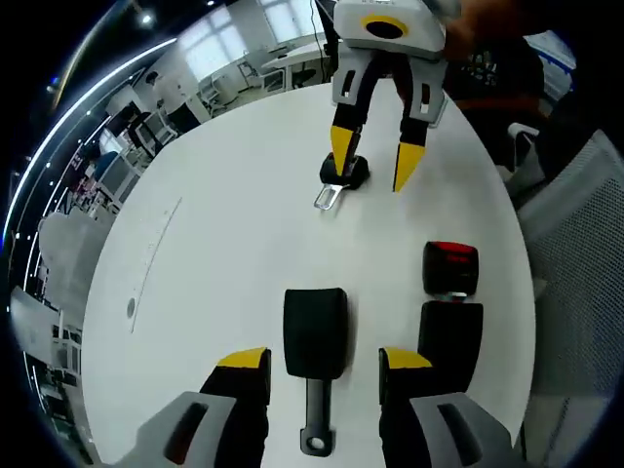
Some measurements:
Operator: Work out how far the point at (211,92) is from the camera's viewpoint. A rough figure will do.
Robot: 2301 millimetres
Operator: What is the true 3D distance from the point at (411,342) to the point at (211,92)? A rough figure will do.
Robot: 3851 millimetres
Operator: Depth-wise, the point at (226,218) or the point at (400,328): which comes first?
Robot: The point at (400,328)
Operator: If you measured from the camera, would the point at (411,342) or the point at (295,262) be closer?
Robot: The point at (411,342)
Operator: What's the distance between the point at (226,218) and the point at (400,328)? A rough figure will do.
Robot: 247 millimetres
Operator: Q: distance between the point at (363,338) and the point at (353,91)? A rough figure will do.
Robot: 214 millimetres
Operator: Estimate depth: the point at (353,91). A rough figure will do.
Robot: 142 millimetres
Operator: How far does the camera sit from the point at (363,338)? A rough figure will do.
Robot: 158 millimetres
